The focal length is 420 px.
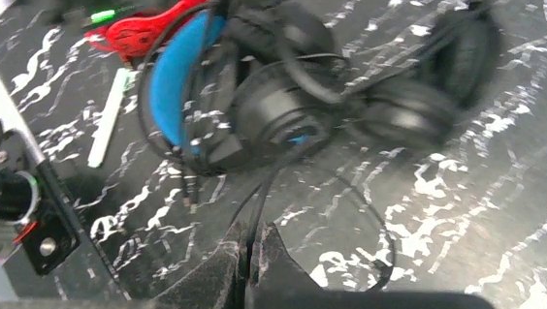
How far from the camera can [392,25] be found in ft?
1.39

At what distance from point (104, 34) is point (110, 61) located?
0.267ft

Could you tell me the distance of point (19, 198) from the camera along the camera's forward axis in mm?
488

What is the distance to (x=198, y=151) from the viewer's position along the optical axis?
0.40 m

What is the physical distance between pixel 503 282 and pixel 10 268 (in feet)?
1.82

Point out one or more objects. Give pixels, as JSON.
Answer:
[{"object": "thin black cable", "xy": [263, 194]}]

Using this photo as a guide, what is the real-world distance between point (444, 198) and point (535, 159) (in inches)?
3.18

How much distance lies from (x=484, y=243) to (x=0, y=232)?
56.6cm

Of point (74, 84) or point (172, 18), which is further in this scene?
point (74, 84)

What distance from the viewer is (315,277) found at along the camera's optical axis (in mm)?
393

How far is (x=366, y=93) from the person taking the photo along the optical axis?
0.29 metres

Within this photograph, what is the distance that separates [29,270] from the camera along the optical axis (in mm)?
509

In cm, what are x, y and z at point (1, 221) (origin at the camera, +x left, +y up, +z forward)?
(31.8, -7.8, 48.5)

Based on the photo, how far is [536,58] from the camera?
37.2 centimetres

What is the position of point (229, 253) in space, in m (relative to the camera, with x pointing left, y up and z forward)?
(0.011, -0.026, 0.107)

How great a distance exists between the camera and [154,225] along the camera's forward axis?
463mm

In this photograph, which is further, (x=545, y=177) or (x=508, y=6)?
(x=508, y=6)

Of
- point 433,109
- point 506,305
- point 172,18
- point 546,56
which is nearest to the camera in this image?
point 433,109
